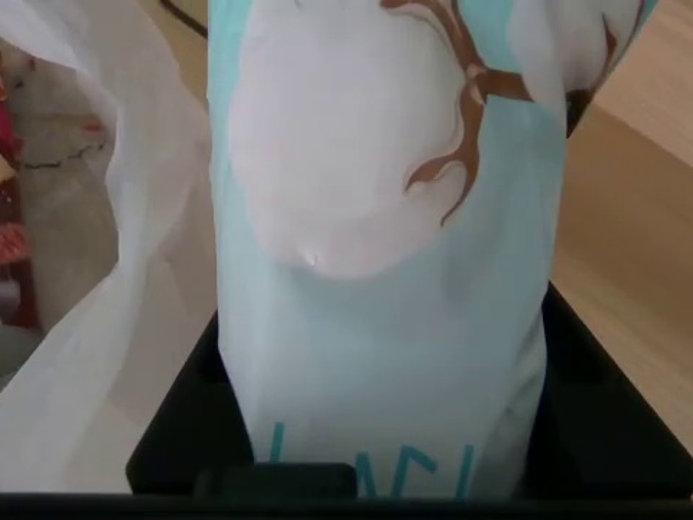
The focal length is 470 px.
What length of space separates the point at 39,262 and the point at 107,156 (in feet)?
0.236

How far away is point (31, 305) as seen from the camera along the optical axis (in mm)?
202

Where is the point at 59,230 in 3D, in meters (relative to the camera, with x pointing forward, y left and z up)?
(0.244, 0.150, 0.015)

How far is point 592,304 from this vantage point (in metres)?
0.300

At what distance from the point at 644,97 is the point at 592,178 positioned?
6.7 cm

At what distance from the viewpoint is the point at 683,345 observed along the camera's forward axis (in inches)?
11.84

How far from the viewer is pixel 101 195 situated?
0.257m

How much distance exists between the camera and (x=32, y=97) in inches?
10.98

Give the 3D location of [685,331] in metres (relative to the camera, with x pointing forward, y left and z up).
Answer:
(0.307, -0.226, -0.048)

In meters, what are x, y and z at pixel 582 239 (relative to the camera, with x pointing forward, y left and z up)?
(0.326, -0.166, 0.014)

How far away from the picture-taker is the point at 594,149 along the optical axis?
0.372m

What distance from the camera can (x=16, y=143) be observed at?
0.264 meters

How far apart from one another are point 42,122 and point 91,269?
0.105 metres

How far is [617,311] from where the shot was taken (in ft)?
0.994

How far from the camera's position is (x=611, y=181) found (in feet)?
1.174
